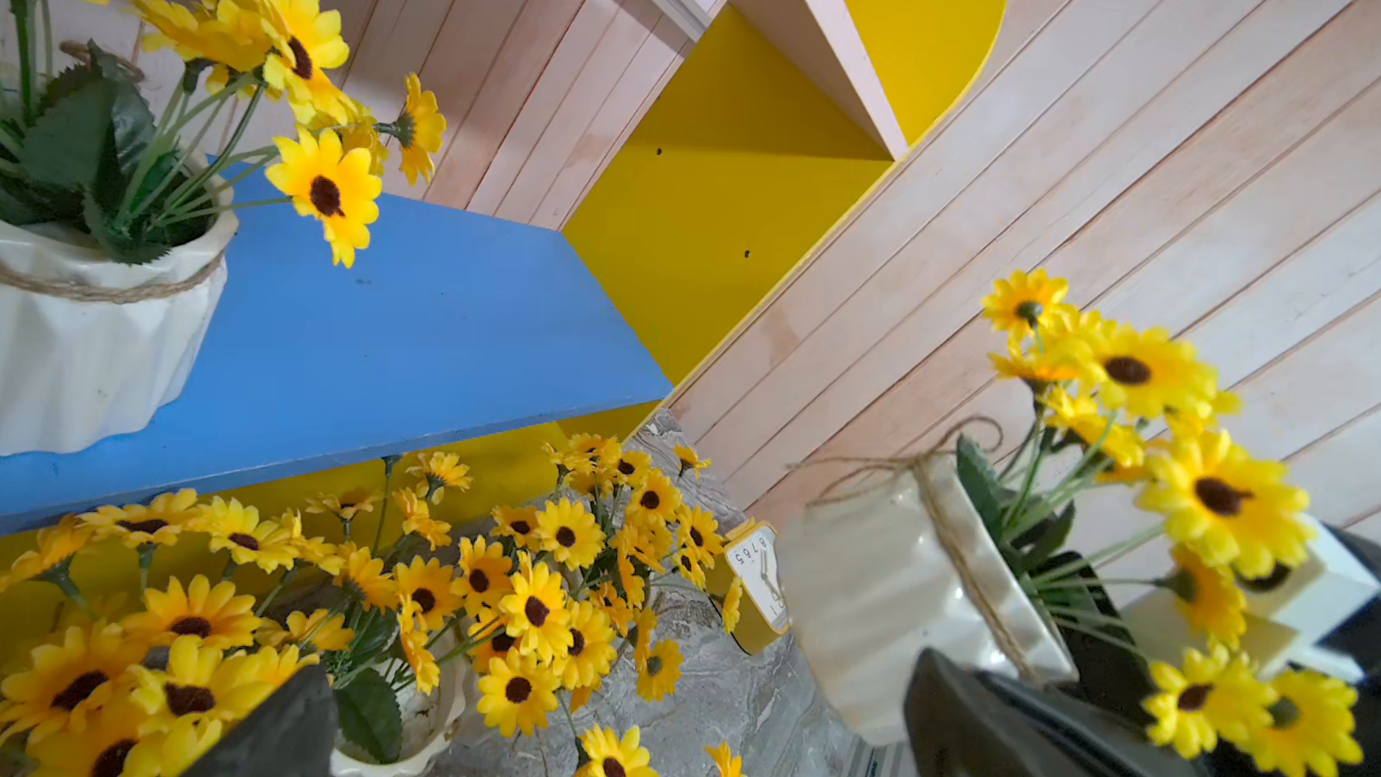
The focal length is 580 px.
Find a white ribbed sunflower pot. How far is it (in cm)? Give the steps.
Location: (896, 578)
Opposite edges: (804, 654), (1006, 563)
Size in the image = sqrt((1006 - 804)^2 + (654 - 563)^2) = 222 px
Real size ≈ 8.7 cm
Distance = focal length * real size / size in the image = 580 * 8.7 / 222 = 22.7 cm
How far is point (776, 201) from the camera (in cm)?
47.4
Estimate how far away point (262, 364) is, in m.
0.264
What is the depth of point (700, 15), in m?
0.681
